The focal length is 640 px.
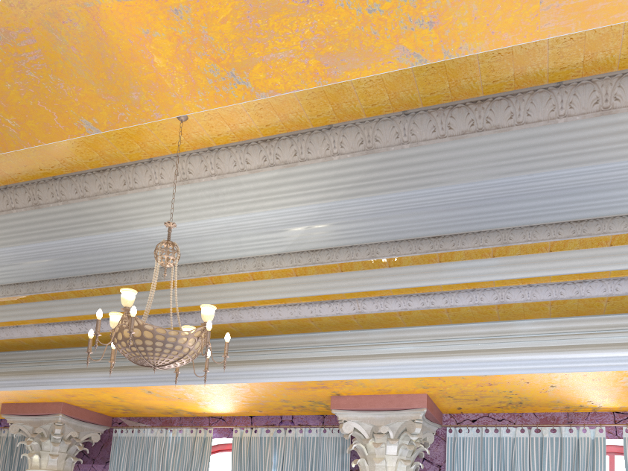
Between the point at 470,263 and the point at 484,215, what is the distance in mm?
408

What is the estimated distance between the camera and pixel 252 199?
578 cm

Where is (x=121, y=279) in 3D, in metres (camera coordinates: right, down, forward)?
(-1.97, 0.44, 6.58)

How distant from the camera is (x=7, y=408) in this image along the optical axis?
8.28m

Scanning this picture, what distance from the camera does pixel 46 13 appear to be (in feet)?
7.09

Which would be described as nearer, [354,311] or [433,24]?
[433,24]

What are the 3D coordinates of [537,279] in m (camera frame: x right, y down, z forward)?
(1.84, 0.37, 5.37)

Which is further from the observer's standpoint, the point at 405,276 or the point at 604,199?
the point at 405,276

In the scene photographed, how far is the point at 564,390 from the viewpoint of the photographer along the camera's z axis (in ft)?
19.9

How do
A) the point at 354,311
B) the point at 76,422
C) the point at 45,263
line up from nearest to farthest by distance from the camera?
1. the point at 354,311
2. the point at 45,263
3. the point at 76,422

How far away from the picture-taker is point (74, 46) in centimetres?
228

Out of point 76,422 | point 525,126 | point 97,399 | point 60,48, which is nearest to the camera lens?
point 60,48

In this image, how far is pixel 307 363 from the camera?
245 inches

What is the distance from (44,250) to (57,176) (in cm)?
84

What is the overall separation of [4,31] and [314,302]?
4151 mm

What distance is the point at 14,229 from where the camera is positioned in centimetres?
664

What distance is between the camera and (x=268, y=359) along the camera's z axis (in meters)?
6.49

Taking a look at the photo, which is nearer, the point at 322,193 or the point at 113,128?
the point at 113,128

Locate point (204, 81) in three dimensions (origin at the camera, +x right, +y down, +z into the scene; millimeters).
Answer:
(-379, -509, 2398)

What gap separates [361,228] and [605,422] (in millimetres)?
3574

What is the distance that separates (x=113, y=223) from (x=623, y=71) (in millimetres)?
4354

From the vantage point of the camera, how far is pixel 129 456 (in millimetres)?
8431

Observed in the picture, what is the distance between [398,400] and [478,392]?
823 mm
